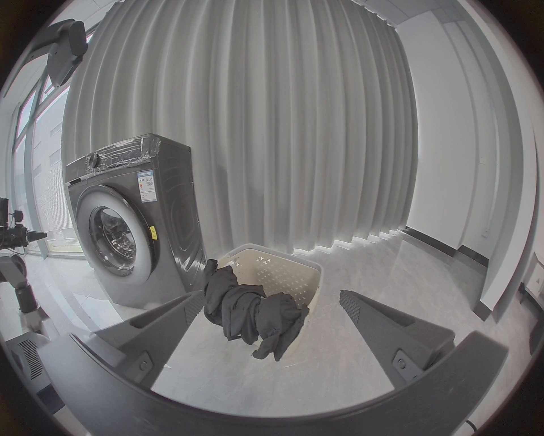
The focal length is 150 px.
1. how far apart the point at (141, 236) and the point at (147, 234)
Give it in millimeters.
27
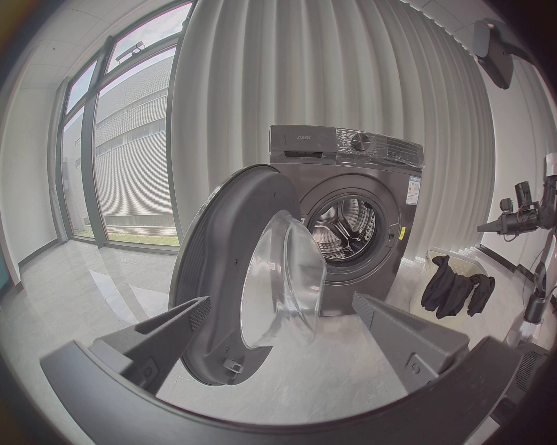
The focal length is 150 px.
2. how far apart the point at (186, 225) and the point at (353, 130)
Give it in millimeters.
1086
